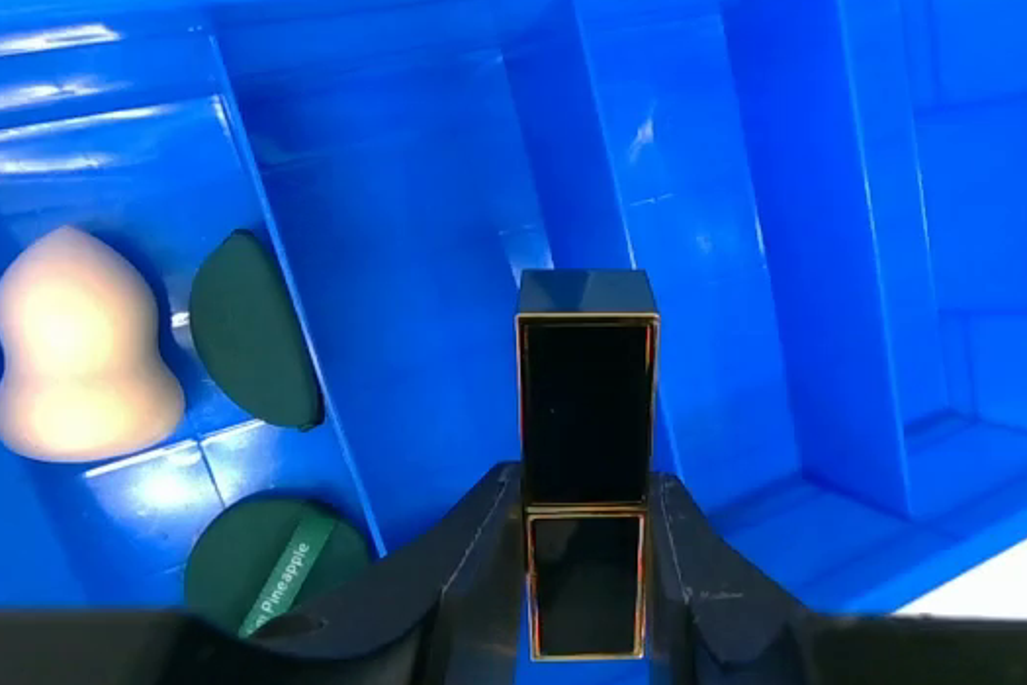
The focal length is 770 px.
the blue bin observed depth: 228 millimetres.
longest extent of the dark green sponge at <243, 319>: 49 millimetres.
